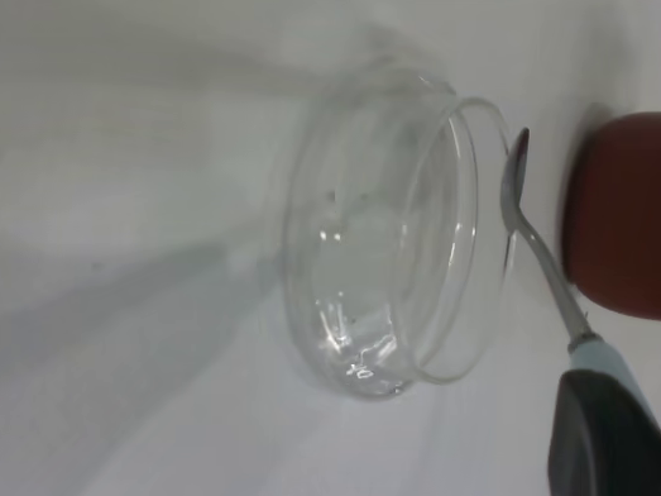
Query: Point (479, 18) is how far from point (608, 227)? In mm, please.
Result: Roughly 124 millimeters
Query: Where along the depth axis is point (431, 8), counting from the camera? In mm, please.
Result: Roughly 217 millimeters
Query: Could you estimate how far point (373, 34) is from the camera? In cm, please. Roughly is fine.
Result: Roughly 19 centimeters
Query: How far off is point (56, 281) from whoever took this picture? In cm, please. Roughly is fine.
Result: Roughly 13 centimeters
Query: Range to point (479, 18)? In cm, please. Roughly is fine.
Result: Roughly 24 centimeters
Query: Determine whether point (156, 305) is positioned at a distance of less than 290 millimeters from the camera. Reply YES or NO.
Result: YES
